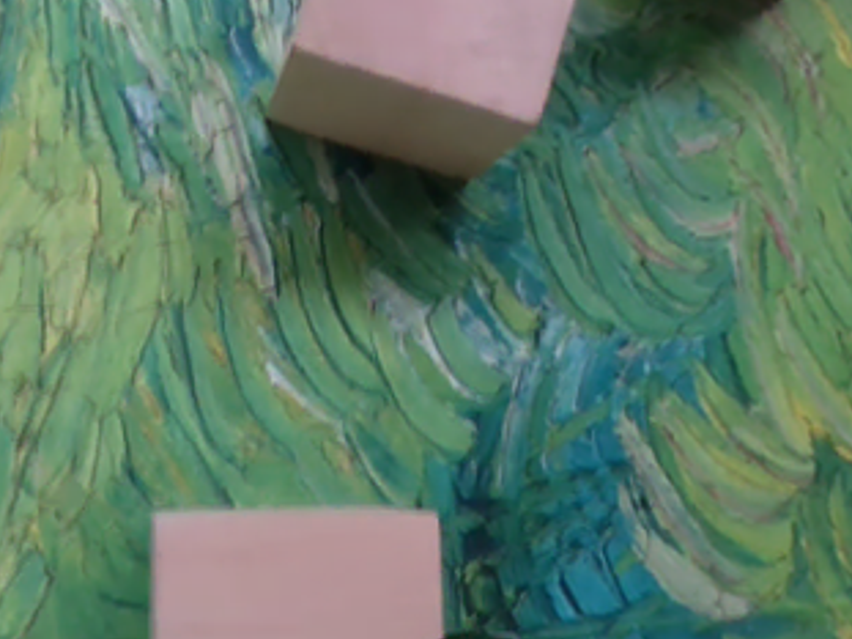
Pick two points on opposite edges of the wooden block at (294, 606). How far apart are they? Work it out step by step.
True size: about 6.0 cm
Endpoints: (154, 606), (442, 606)
Apparent size = 442 - 154 = 288 px
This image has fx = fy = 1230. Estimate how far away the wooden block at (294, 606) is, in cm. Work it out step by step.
Distance = focal length * true size / apparent size = 1230 * 6.0 / 288 = 25.6 cm
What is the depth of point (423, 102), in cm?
28.0
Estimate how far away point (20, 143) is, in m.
0.32
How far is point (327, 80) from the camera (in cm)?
28.2
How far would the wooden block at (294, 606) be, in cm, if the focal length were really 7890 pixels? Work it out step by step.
Distance = focal length * true size / apparent size = 7890 * 6.0 / 288 = 164.4 cm
